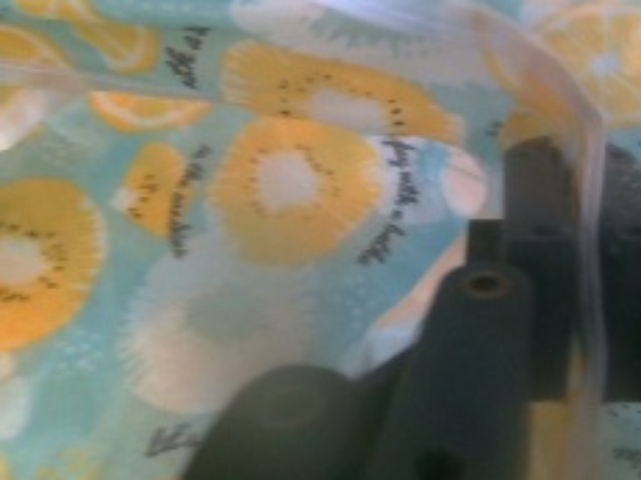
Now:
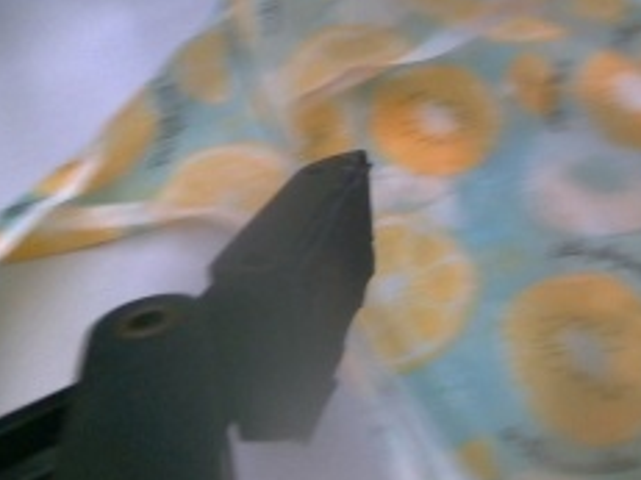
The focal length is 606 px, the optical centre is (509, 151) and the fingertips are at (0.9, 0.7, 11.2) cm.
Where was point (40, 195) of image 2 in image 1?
out of view
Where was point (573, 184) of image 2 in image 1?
[187, 335]
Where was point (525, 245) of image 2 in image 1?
[103, 445]
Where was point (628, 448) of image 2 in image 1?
out of view
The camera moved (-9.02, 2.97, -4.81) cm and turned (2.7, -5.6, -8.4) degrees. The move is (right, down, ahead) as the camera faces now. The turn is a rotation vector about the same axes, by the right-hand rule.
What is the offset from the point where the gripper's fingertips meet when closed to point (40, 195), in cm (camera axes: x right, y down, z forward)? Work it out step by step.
Same point in image 1: out of view, so can't triangulate
Depth by eye ≈ 20.0 cm
Right of the camera ≈ -15.7 cm
Down from the camera ≈ 1.5 cm
Offset = (right, down, depth) - fingertips = (-15.7, 1.5, 20.0) - (0.9, 0.7, 11.2) = (-16.6, 0.8, 8.8) cm
Between the fingers? no
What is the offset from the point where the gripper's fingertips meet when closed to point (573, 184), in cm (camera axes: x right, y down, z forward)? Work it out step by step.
Same point in image 1: (187, 335)
Lens distortion: small
With the camera's turn undone = (187, 335) rotated by (-2.7, 5.6, 8.4) degrees = (231, 314)
Disparity in x = 231 - 573 = -342 px
Pixels from centre = 231 - 509 = -278 px
Depth = (focal length * move right - pixels from centre * move ahead) / disparity = (606 * (-9.02) - (-278) * (-4.81)) / (-342) = (-5466.12 - 1337.18) / (-342) = -6803.3 / (-342) = 19.9 cm
Right of the camera = (x - centre x) * depth / focal length = (573 - 509) * 19.9 / 606 = 2.1 cm
Down from the camera = (y - centre y) * depth / focal length = (184 - 151) * 19.9 / 606 = 1.1 cm
Offset = (right, down, depth) - fingertips = (2.1, 1.1, 19.9) - (0.9, 0.7, 11.2) = (1.2, 0.4, 8.7) cm
Between the fingers? no
